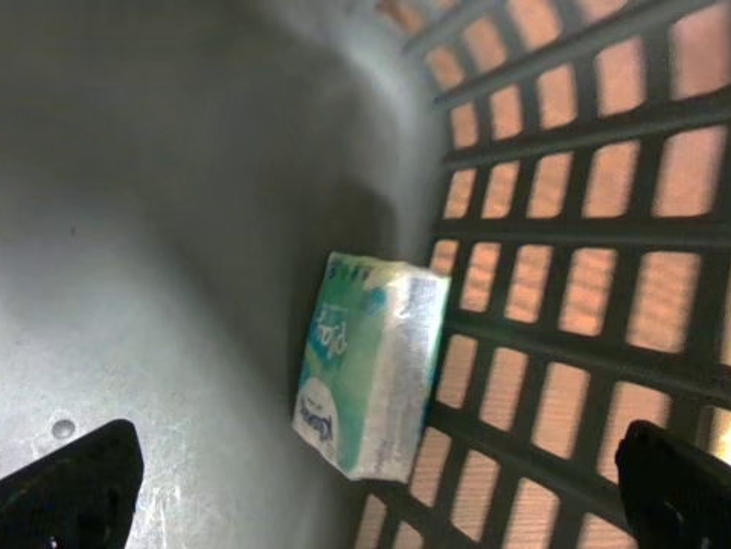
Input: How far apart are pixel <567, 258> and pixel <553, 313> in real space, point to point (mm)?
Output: 18 mm.
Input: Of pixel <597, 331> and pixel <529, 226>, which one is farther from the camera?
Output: Pixel <529, 226>.
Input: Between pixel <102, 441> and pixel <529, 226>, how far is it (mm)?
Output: 143 mm.
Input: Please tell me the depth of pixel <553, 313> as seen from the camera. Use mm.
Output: 157 mm.
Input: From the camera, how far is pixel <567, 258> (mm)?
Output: 157 mm.
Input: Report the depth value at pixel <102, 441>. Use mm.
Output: 87 mm.
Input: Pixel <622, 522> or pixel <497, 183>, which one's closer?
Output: Pixel <622, 522>.
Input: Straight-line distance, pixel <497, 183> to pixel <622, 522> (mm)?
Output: 121 mm.
